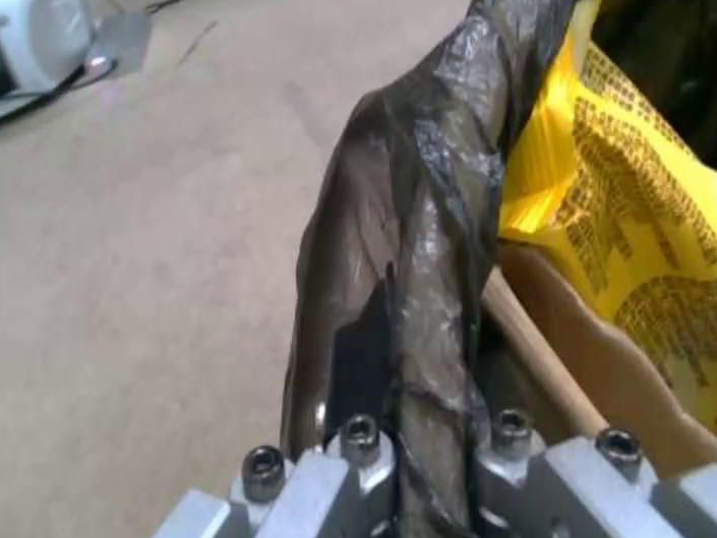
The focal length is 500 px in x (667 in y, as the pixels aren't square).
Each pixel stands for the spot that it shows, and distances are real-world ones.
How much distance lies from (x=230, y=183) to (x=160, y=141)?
0.746 ft

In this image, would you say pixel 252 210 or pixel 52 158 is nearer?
pixel 252 210

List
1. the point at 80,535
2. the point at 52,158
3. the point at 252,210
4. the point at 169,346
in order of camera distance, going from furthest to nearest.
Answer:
the point at 52,158, the point at 252,210, the point at 169,346, the point at 80,535

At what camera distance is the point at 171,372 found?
705 mm

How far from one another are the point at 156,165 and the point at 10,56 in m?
0.445

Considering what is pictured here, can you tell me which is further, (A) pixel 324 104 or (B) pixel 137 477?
(A) pixel 324 104

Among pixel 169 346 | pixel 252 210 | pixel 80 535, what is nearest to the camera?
pixel 80 535

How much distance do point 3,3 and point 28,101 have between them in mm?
162

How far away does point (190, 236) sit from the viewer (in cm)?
87.9

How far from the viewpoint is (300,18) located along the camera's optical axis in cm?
136.5

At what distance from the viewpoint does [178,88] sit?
1.200 meters

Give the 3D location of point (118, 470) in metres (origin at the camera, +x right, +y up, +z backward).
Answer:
(-0.303, -0.191, -0.623)

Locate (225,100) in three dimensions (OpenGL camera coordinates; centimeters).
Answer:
(-30.2, 28.6, -114.5)

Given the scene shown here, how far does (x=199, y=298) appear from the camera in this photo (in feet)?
2.587

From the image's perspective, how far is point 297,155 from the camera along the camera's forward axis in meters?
0.990

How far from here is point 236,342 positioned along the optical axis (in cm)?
72.7

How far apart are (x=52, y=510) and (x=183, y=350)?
8.61 inches

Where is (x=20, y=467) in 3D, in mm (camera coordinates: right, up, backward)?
(-439, -193, -640)

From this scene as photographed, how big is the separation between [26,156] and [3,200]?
4.86 inches

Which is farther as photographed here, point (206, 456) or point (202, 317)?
point (202, 317)

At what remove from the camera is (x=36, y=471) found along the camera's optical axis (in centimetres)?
63.3

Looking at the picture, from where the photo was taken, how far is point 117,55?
4.335 feet

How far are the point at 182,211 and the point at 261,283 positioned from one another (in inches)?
9.20
